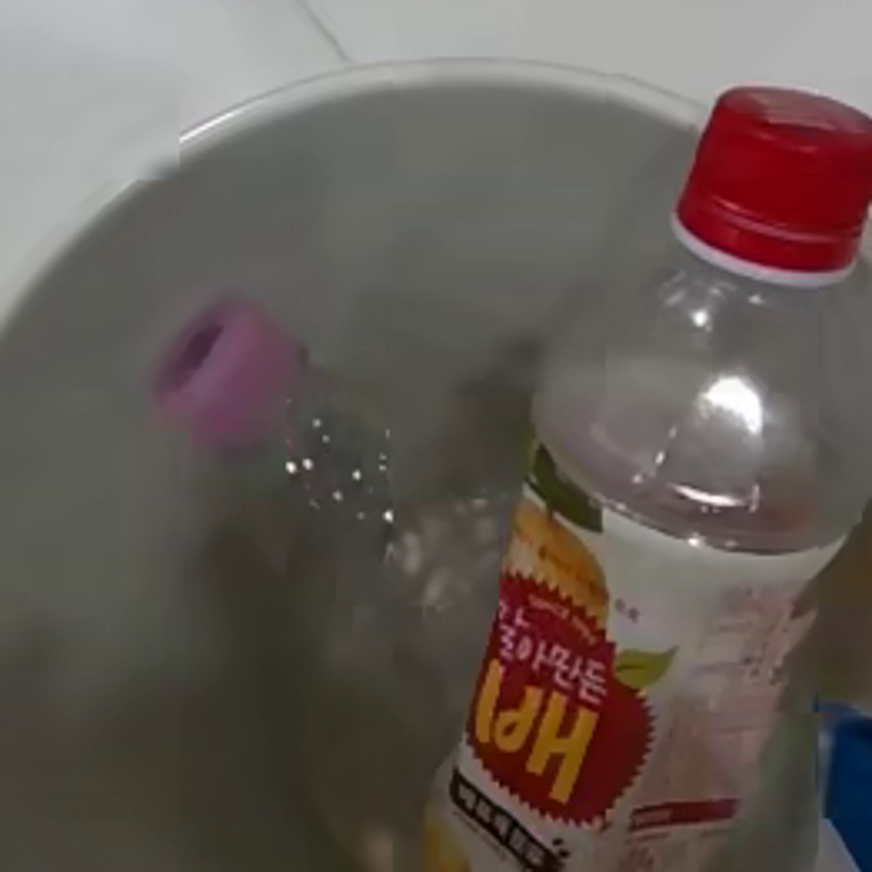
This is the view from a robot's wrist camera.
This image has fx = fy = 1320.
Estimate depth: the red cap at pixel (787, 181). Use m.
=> 0.220 m
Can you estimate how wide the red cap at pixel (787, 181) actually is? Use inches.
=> 1.2 in
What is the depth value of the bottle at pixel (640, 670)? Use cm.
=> 25.1 cm
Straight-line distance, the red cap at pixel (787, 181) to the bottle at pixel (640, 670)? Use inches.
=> 3.8 in
